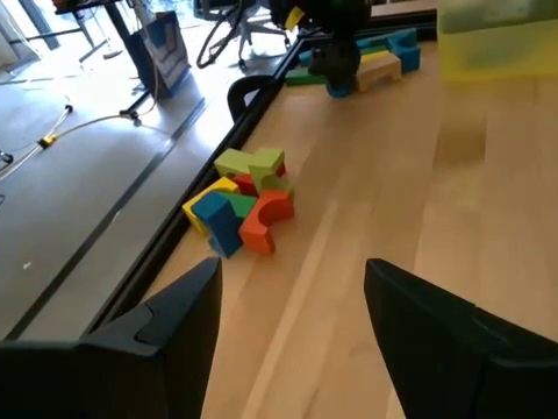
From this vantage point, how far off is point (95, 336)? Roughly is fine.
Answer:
6 centimetres
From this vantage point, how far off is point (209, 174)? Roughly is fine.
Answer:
46 centimetres
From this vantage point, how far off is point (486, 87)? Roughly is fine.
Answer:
48 centimetres
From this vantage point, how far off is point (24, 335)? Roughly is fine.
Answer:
149 centimetres
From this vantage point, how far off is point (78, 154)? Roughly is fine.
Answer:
253 centimetres
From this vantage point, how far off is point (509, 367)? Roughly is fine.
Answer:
6 centimetres
